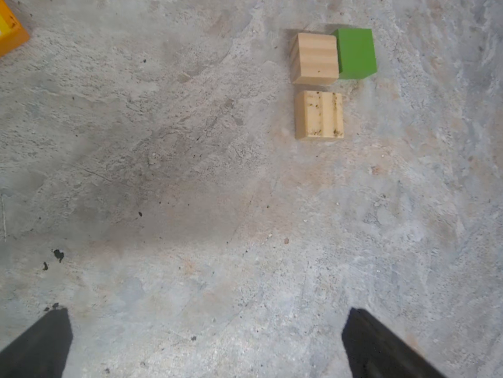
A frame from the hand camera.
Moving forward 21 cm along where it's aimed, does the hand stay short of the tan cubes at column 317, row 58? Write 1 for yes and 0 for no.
0
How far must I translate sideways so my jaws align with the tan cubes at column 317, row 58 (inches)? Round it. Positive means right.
+3
